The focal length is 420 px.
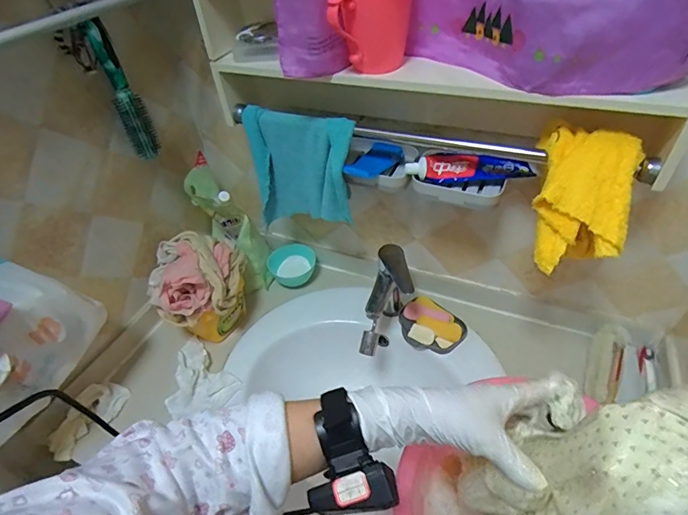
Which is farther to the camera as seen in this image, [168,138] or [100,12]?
[168,138]

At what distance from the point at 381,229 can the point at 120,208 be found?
46.7cm

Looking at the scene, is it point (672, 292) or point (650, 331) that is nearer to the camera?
point (672, 292)

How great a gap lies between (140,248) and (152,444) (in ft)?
1.713

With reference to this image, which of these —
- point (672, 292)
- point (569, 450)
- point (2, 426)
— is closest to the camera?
point (569, 450)

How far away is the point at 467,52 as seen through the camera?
506 mm

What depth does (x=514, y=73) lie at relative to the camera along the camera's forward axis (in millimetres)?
458

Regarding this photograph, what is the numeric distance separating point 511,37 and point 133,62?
53.0cm

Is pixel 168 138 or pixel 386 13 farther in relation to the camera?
pixel 168 138

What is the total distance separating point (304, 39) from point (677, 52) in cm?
37.7

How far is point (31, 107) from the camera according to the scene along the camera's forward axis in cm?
55.0

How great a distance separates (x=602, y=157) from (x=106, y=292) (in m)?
0.767

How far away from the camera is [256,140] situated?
65.6 centimetres

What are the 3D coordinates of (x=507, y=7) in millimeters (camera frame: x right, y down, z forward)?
(169, -258, 433)

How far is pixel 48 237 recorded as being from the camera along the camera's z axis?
61.2 cm

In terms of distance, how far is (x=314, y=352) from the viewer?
797 mm

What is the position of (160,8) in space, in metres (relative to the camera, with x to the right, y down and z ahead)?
(-0.256, -0.348, 0.587)

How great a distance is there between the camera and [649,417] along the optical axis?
0.867ft

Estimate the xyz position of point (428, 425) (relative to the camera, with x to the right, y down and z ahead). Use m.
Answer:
(0.069, 0.137, 0.342)

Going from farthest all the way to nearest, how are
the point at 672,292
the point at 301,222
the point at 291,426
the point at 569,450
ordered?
the point at 301,222 → the point at 672,292 → the point at 291,426 → the point at 569,450

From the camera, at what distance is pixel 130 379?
0.774 m

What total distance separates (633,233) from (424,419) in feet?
1.589

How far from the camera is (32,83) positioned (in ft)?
1.683
